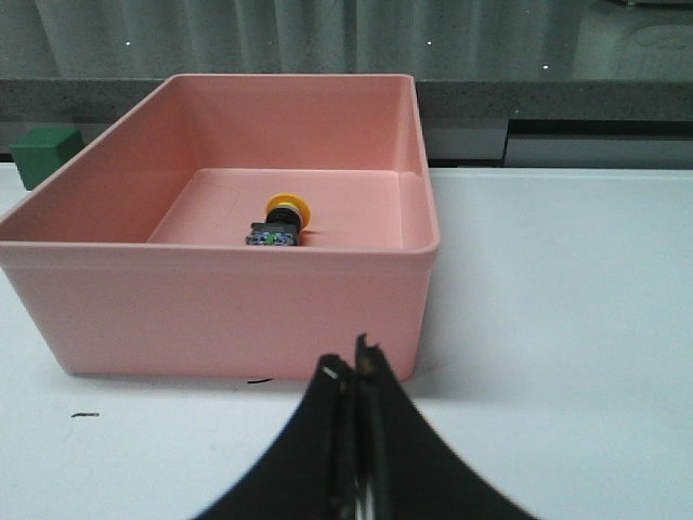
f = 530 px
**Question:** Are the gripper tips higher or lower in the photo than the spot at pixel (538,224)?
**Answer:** lower

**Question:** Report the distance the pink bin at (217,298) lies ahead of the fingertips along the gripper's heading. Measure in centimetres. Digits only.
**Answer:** 16.0

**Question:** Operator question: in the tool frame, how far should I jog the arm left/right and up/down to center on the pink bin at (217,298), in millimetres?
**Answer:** left: 72, down: 55

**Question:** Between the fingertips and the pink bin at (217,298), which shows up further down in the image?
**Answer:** the fingertips

